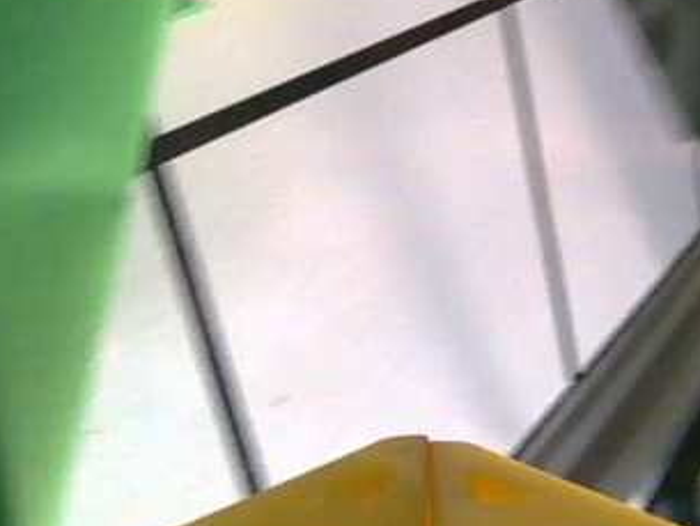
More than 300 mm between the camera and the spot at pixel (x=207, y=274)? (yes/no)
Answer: No.
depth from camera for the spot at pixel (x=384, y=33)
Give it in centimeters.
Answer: 16.7 cm.
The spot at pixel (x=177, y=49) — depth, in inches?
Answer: 5.2 in.
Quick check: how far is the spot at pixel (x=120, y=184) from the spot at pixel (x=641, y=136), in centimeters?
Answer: 17.5 cm.
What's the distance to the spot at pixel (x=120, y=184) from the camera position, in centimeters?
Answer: 12.7 cm.
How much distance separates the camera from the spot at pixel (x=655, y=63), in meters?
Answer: 0.098 m.
